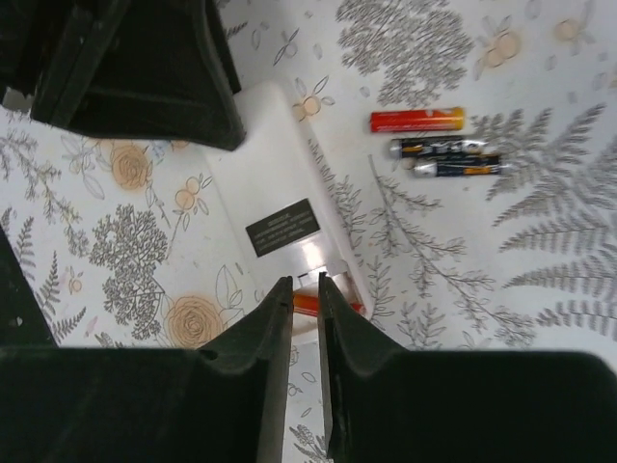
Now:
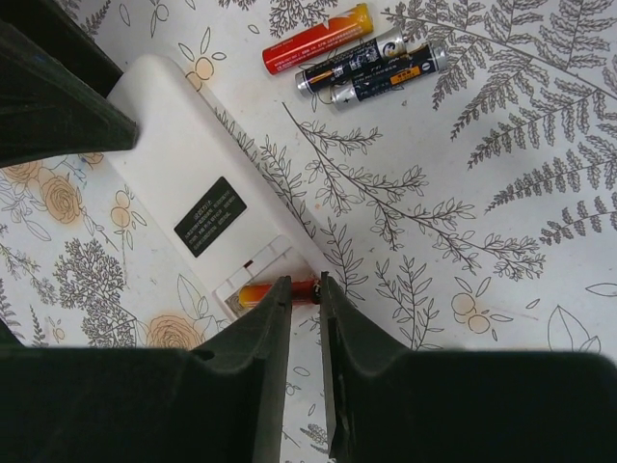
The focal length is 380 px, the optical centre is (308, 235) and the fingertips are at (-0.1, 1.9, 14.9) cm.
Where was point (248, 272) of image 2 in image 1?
[299, 281]
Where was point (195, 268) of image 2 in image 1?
[250, 265]
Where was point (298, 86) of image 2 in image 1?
[390, 148]
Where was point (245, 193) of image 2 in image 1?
[321, 217]
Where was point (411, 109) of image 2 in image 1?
[469, 195]
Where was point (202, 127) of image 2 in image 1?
[303, 154]
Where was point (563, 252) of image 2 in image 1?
[550, 334]
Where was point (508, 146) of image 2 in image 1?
[533, 244]
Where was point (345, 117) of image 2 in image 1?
[417, 183]
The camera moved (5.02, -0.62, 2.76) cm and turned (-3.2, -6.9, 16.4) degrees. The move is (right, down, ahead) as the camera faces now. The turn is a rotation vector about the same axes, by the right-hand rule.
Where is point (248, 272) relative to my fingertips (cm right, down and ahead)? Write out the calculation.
Same point in image 1: (299, 281)
Lens distortion: small
With the camera's turn undone = (299, 281) rotated by (3.2, 6.9, -16.4) degrees = (355, 254)
Shift in x = 355 - 248 = 107 px
Pixels from centre = 355 - 308 = 47 px
Depth = (focal length × move right - pixels from centre × move ahead) / shift = (380 × 5.02 - 47 × 2.76) / 107 = (1907.6 - 129.72) / 107 = 1777.88 / 107 = 16.6 cm
Right of the camera = (x - centre x) × depth / focal length = (248 - 308) × 16.6 / 380 = -2.6 cm
Down from the camera = (y - centre y) × depth / focal length = (272 - 235) × 16.6 / 380 = 1.6 cm
Offset = (right, down, depth) - fingertips = (-2.6, 1.6, 16.6) - (-0.1, 1.9, 14.9) = (-2.5, -0.3, 1.7) cm
Would the fingertips close on that exact spot? maybe
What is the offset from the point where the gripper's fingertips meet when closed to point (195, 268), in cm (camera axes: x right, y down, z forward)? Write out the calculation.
Same point in image 1: (250, 265)
Lens distortion: small
With the camera's turn undone = (250, 265) rotated by (3.2, 6.9, -16.4) degrees = (303, 252)
Shift in x = 303 - 195 = 108 px
Pixels from centre = 303 - 308 = -5 px
Depth = (focal length × move right - pixels from centre × move ahead) / shift = (380 × 5.02 - (-5) × 2.76) / 108 = (1907.6 - (-13.8)) / 108 = 1921.4 / 108 = 17.8 cm
Right of the camera = (x - centre x) × depth / focal length = (195 - 308) × 17.8 / 380 = -5.3 cm
Down from the camera = (y - centre y) × depth / focal length = (268 - 235) × 17.8 / 380 = 1.5 cm
Offset = (right, down, depth) - fingertips = (-5.3, 1.5, 17.8) - (-0.1, 1.9, 14.9) = (-5.2, -0.4, 2.9) cm
Would the fingertips close on that exact spot? no
